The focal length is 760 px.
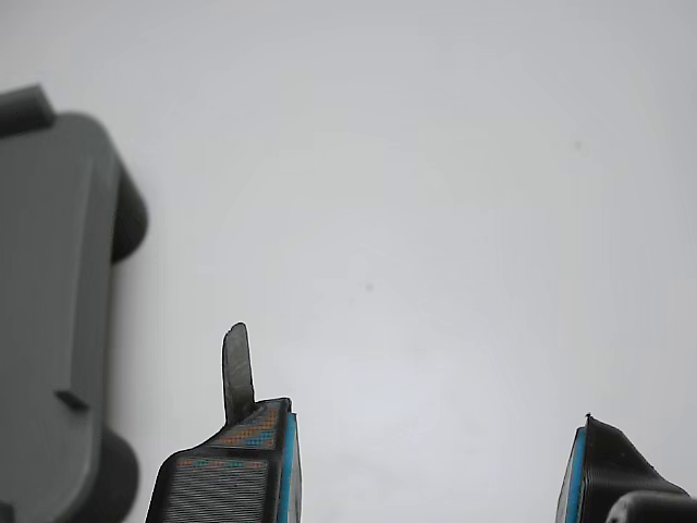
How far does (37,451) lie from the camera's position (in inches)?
9.00

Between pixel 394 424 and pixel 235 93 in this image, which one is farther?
pixel 235 93

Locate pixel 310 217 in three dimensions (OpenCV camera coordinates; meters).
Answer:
(-0.021, -0.026, 0.320)

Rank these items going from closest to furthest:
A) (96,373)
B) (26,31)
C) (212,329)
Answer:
(96,373), (212,329), (26,31)

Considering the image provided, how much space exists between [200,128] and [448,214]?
124 mm

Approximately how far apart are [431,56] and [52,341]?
0.225 metres

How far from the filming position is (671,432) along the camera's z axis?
0.894 feet

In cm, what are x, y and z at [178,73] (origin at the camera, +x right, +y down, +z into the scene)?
(-9.3, -10.5, 36.0)

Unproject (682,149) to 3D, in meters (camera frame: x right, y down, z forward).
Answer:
(0.156, -0.063, 0.328)

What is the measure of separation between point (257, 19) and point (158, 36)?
55 millimetres

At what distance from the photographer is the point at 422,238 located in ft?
1.031

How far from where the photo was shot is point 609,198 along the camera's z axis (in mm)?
318

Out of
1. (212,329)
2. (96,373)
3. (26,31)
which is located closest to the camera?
(96,373)

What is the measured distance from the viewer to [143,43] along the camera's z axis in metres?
0.372

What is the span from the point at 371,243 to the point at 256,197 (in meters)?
0.056

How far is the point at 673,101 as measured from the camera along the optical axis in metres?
0.340

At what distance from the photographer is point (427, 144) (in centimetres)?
33.3

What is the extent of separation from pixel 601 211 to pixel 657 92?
0.084m

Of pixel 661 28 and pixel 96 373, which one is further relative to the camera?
pixel 661 28

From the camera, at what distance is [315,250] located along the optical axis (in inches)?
12.36

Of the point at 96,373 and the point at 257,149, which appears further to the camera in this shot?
the point at 257,149

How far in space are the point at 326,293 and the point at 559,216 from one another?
106mm

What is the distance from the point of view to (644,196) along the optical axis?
31.8 cm
